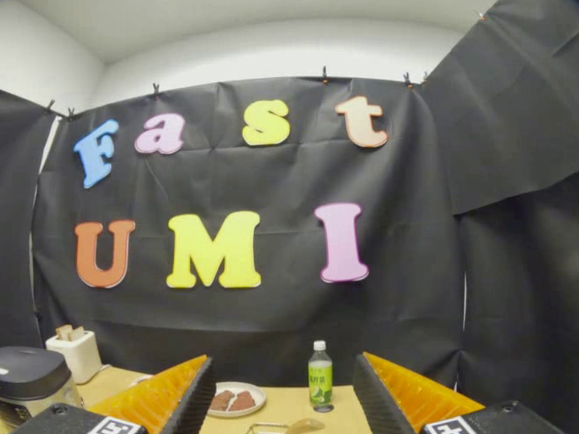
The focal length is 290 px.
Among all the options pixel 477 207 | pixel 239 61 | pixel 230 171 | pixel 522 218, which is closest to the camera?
pixel 522 218

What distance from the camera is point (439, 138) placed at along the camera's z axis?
104.6cm

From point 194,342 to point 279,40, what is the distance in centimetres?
215.8

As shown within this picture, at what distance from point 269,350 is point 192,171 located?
834mm

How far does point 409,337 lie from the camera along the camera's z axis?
2.843ft

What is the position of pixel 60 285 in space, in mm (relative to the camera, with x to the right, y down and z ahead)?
(-1022, 304, 916)

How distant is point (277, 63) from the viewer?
1566 millimetres

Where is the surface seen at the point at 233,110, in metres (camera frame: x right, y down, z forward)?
(-0.244, -0.548, 1.179)

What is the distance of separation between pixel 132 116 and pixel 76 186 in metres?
0.47

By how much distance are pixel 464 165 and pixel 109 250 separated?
1.45 metres

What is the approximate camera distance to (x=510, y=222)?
700mm

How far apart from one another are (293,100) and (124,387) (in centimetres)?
144.0

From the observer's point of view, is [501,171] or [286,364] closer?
[501,171]

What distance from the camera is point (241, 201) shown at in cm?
106.3

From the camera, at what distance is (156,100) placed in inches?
47.10

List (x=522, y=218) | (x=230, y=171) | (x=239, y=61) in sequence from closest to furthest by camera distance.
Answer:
(x=522, y=218)
(x=230, y=171)
(x=239, y=61)

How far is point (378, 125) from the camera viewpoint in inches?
44.19

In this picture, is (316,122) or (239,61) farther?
(239,61)

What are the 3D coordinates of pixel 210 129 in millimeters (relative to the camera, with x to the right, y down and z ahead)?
(-334, -437, 1142)

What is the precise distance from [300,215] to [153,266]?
1.974ft

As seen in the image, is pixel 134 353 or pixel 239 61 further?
pixel 239 61

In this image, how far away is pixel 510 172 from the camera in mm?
688

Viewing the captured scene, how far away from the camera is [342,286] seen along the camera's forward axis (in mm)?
941
